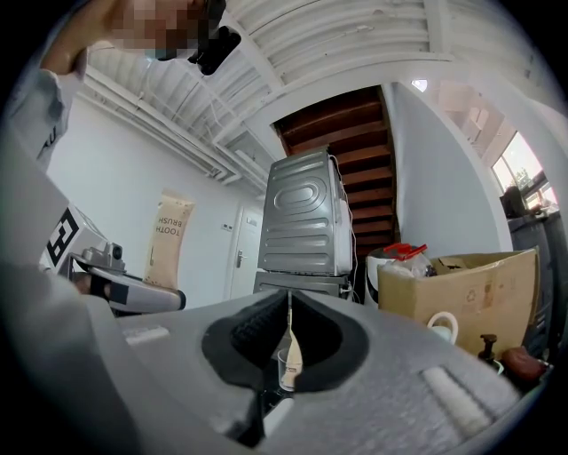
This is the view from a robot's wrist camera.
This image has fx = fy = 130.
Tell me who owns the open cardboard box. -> I can't tell from the photo who owns the cardboard box.
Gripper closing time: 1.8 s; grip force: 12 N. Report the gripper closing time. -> 1.8 s
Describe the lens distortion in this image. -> Strong fisheye distortion with dark corners.
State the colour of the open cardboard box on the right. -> The open cardboard box is brown.
Distance of the held packet at pixel (168, 240) from the lens (metres)? Digits only. -> 0.12
Guess how far the spot at pixel (234, 125) is from the lens. (in metres) Digits only. -> 1.27
